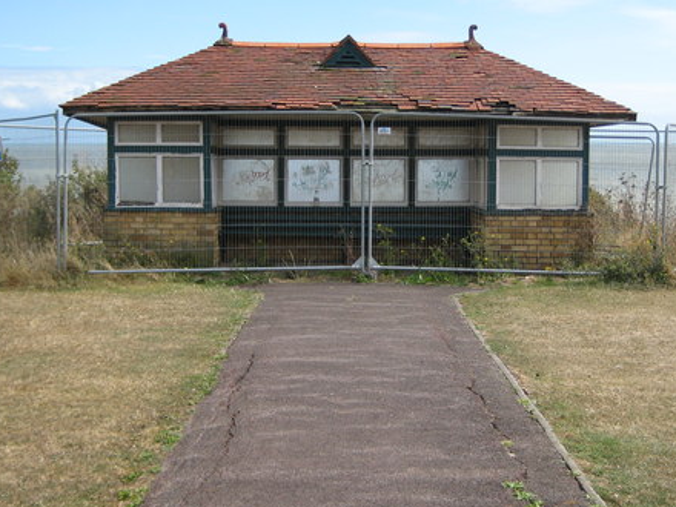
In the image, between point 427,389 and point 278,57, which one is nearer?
point 427,389

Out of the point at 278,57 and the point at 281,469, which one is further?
the point at 278,57

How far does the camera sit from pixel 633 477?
570cm

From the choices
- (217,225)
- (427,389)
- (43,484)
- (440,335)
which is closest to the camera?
(43,484)

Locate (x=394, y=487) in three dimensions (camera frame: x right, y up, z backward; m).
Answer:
(0.32, -1.35, -5.46)

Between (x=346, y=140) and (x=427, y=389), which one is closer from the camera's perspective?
(x=427, y=389)

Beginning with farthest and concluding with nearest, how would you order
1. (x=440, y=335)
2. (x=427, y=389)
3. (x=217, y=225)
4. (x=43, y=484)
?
1. (x=217, y=225)
2. (x=440, y=335)
3. (x=427, y=389)
4. (x=43, y=484)

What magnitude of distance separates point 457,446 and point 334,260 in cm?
969

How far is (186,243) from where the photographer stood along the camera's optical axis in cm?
1505

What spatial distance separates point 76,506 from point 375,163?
11.2 metres

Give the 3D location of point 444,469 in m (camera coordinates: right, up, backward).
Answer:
(0.65, -1.32, -5.79)

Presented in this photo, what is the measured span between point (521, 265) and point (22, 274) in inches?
299

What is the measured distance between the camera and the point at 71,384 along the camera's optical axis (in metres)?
7.97

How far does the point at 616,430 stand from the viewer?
6635mm

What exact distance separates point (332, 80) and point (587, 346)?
8189 millimetres

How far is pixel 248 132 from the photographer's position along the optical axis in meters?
15.8

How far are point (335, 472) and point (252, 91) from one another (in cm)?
1077

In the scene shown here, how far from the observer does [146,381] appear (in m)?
8.03

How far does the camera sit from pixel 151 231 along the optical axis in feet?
49.6

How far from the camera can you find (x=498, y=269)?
14515 mm

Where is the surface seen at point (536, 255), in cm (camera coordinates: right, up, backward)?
(319, -4, -1517)

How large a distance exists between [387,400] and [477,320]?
12.8 ft

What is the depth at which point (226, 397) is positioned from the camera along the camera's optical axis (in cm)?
748
